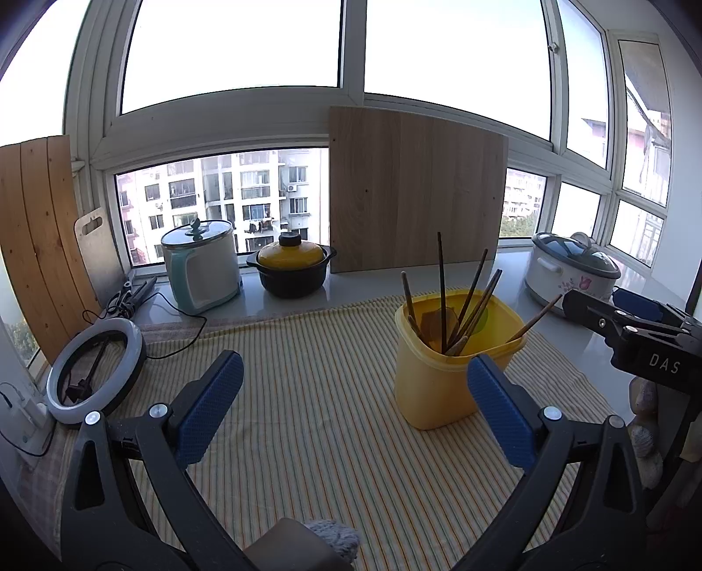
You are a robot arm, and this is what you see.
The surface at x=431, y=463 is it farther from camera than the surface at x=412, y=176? nope
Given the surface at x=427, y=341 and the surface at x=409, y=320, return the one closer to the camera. the surface at x=409, y=320
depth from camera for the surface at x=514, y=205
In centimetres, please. 90 centimetres
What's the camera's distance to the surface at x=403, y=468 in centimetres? 25 centimetres
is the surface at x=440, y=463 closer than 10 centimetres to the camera nope
